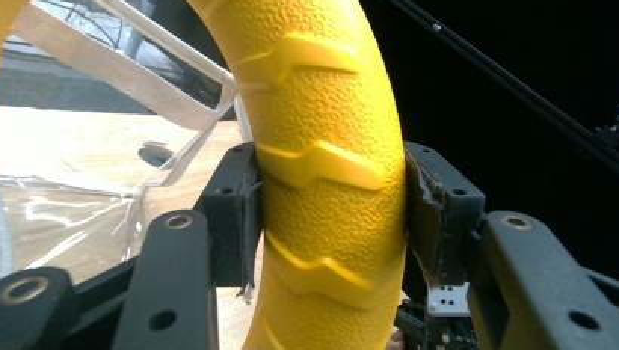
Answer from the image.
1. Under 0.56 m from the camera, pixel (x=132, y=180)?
Yes.
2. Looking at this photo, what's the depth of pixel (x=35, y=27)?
0.214 m.
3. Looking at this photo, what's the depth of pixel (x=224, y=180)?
0.084 m.
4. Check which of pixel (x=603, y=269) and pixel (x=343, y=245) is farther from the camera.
Pixel (x=603, y=269).
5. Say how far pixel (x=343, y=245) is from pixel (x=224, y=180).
0.035 m.
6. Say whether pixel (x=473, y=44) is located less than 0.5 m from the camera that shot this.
No.
